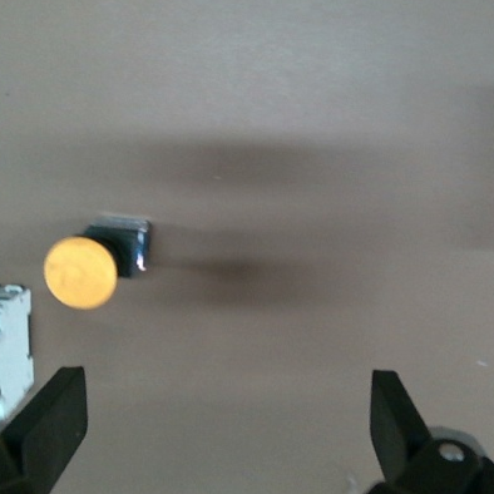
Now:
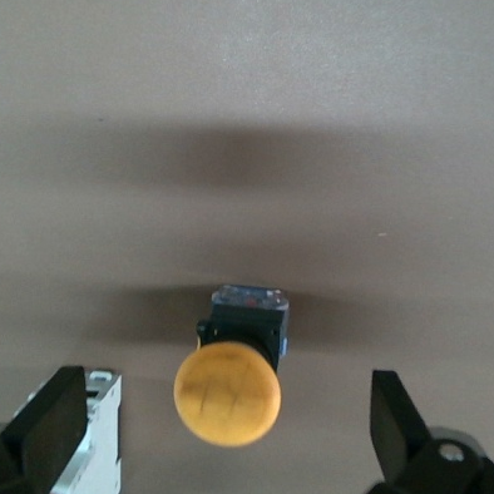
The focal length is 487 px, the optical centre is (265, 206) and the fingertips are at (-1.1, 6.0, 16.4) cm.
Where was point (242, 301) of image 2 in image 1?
[112, 225]
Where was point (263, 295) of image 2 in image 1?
[131, 222]
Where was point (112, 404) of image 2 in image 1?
[21, 309]
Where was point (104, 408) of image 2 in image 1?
[13, 309]
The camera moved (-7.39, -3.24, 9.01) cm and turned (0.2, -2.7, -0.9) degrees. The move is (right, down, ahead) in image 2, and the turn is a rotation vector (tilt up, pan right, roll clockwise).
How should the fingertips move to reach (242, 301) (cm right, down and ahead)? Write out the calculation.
Same point in image 1: (112, 225)
Lens distortion: small
With the camera's turn undone = (112, 225) rotated by (-0.2, 2.7, 0.9) degrees = (137, 224)
Disparity in x = 137 − 242 = -105 px
Pixels from centre = 137 − 265 = -128 px
Depth = (focal length × move right − pixels from centre × move ahead) / disparity = (487 × (-7.39) − (-128) × 9.01) / (-105) = (-3598.93 − (-1153.28)) / (-105) = -2445.65 / (-105) = 23.3 cm
Right of the camera = (x − centre x) × depth / focal length = (242 − 265) × 23.3 / 487 = -1.1 cm
Down from the camera = (y − centre y) × depth / focal length = (301 − 206) × 23.3 / 487 = 4.5 cm
From the fingertips = (right, down, depth) − fingertips = (-1.1, 4.5, 23.3) − (-1.1, 6.0, 16.4) = (0.0, -1.5, 6.9) cm
Would closing now pinch that exact spot? no
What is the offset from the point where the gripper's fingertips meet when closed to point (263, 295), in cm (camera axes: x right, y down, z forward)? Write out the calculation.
Same point in image 1: (131, 222)
Lens distortion: small
With the camera's turn undone = (131, 222) rotated by (-0.2, 2.7, 0.9) degrees = (155, 222)
Disparity in x = 155 − 263 = -108 px
Pixels from centre = 155 − 265 = -110 px
Depth = (focal length × move right − pixels from centre × move ahead) / disparity = (487 × (-7.39) − (-110) × 9.01) / (-108) = (-3598.93 − (-991.1)) / (-108) = -2607.83 / (-108) = 24.1 cm
Right of the camera = (x − centre x) × depth / focal length = (263 − 265) × 24.1 / 487 = -0.1 cm
Down from the camera = (y − centre y) × depth / focal length = (295 − 206) × 24.1 / 487 = 4.4 cm
From the fingertips = (right, down, depth) − fingertips = (-0.1, 4.4, 24.1) − (-1.1, 6.0, 16.4) = (1.0, -1.6, 7.7) cm
Would closing now pinch that exact spot? no
